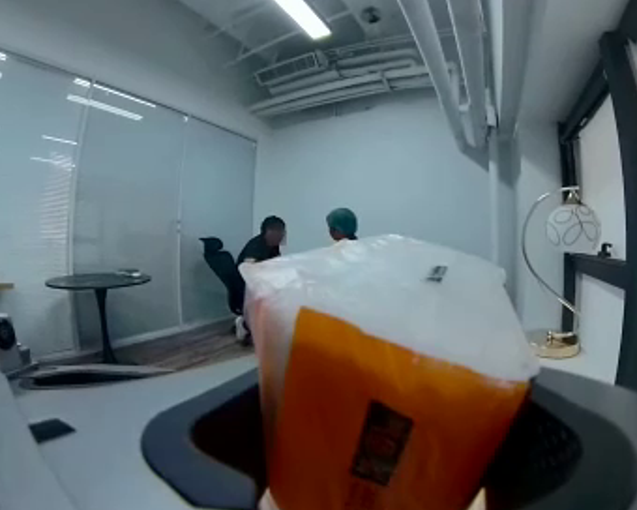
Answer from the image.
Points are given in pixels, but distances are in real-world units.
So how far is the spot at pixel [158, 145] from the spot at pixel [338, 89]? Reply in plain English. Looks like 2.04 meters.
How far back from the lens is the spot at pixel [338, 89]? Reply in plain English. Estimated at 2.89 meters.
How much distance lies between the spot at pixel [227, 141] and the spot at pixel [317, 62], point to point? Reply in plain English. Just about 1.51 meters.
does the camera sit more than 7.8 meters from the spot at pixel [227, 141]
Write 1 for yes and 0 for no. 0
Along the viewing direction, how far away is the spot at pixel [634, 357]? Reply in plain English. Somewhere near 0.55 meters.
Depth estimate for the spot at pixel [158, 145], please. Reply in plain English. 2.76 meters from the camera.
Need to know if the spot at pixel [503, 45] is further from the camera than the spot at pixel [317, 62]. Write 1 for yes and 0 for no. 0
